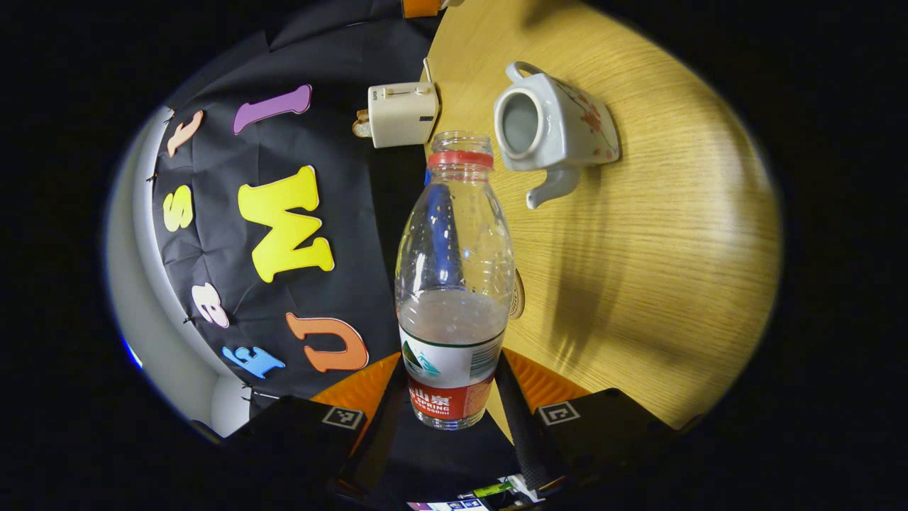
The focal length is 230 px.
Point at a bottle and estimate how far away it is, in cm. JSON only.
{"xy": [454, 284], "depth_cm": 9.3}
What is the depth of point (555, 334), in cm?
20.2
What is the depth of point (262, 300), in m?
0.585
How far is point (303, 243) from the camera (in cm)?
60.3
